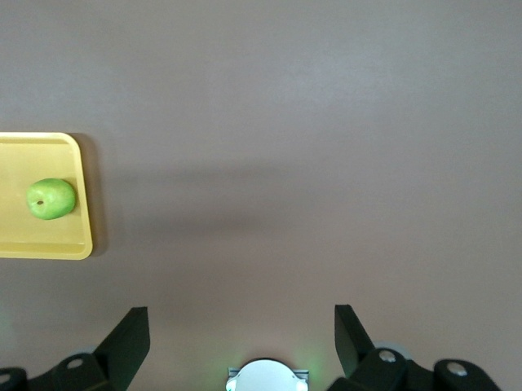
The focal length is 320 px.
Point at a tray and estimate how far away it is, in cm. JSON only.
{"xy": [33, 240], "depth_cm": 68.9}
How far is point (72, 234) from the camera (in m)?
0.677
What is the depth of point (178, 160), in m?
0.624
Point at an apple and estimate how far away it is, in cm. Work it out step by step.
Position in the image: (50, 199)
Edges: (45, 178), (57, 217)
Apparent size = √((57 − 45)² + (217 − 178)²) = 41 px
Actual size ≈ 7.8 cm
Depth = focal length × actual size ÷ apparent size = 320 × 7.8 ÷ 41 = 60.9 cm
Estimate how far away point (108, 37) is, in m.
0.576
